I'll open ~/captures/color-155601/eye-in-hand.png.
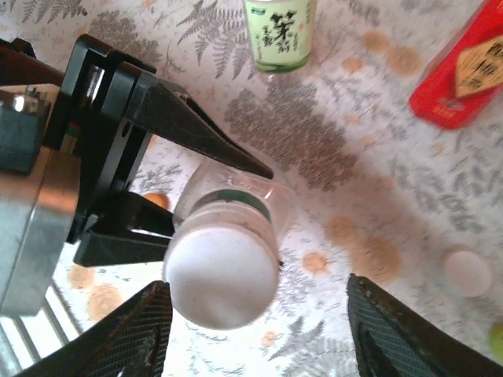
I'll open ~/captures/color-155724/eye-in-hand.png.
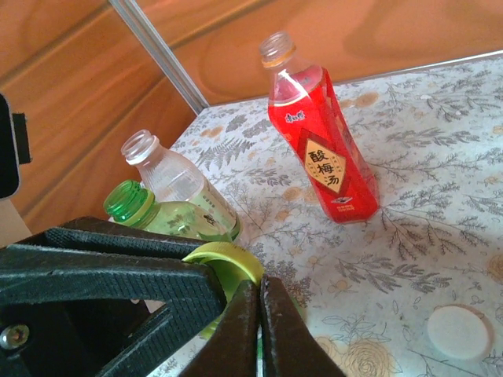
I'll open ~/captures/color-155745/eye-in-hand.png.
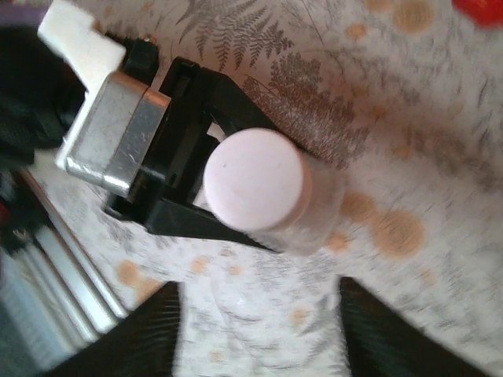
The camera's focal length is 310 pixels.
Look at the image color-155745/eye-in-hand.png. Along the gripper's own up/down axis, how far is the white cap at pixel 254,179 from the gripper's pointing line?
Roughly 25 millimetres up.

